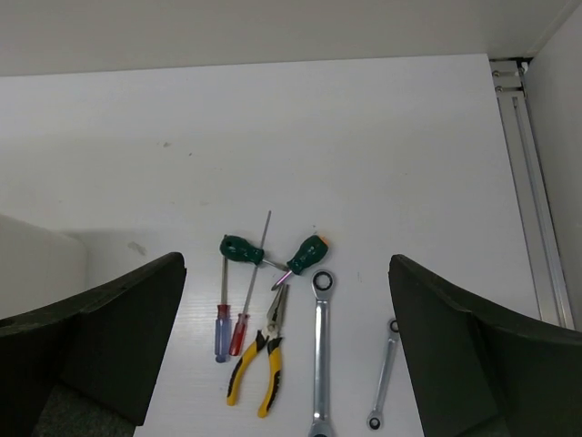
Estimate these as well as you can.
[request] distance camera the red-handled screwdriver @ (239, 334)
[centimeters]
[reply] About 47cm
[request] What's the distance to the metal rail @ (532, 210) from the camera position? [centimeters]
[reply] About 52cm
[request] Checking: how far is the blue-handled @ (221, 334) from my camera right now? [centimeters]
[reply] About 47cm
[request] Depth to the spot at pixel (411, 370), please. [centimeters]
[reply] About 12cm
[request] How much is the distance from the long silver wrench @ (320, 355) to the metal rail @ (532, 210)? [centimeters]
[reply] About 37cm
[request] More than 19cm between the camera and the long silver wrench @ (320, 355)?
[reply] Yep
